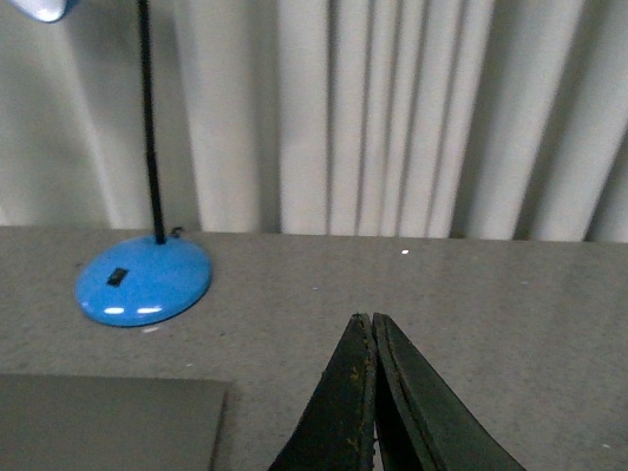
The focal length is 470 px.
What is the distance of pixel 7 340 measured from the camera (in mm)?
442

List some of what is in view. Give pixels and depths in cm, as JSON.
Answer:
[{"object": "laptop", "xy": [78, 436], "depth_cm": 35.2}]

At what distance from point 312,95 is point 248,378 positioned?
282mm

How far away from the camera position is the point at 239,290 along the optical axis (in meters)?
0.506

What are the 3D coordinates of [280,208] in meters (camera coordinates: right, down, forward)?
(-0.043, -0.035, 0.600)

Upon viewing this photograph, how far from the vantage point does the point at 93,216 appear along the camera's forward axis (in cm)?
62.5

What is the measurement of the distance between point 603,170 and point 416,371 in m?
0.567

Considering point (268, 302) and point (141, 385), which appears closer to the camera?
point (141, 385)

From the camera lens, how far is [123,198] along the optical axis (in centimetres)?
58.2

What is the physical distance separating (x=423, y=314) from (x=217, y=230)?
278 millimetres

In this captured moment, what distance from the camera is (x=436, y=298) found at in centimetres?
49.8

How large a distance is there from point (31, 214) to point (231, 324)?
1.135 ft

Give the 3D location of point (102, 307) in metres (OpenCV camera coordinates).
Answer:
(-0.206, 0.070, 0.460)

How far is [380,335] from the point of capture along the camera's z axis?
0.297 ft

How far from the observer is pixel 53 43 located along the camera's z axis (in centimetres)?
48.7

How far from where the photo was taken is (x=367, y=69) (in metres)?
0.466
